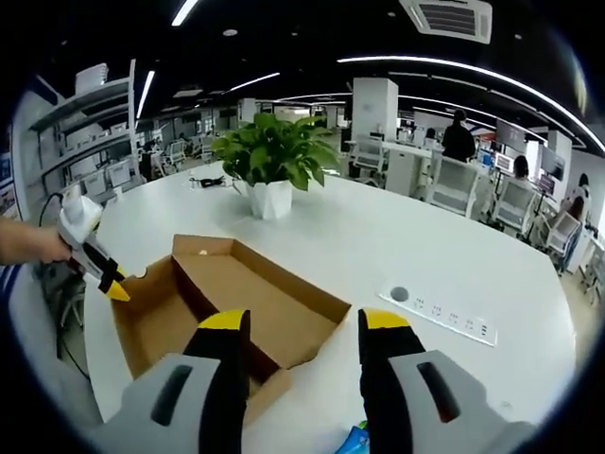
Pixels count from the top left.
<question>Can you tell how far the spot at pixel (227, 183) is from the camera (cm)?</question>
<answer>Approximately 97 cm.</answer>
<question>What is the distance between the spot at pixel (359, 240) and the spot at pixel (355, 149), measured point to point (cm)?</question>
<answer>Approximately 297 cm.</answer>
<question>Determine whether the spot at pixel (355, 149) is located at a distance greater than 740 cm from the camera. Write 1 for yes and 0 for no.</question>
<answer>0</answer>
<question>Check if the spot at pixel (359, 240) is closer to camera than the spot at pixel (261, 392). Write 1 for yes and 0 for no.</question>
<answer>0</answer>
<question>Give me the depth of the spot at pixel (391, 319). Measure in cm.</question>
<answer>Approximately 9 cm.</answer>
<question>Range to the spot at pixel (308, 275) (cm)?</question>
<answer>Approximately 41 cm.</answer>
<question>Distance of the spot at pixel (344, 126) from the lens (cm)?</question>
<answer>Approximately 526 cm.</answer>
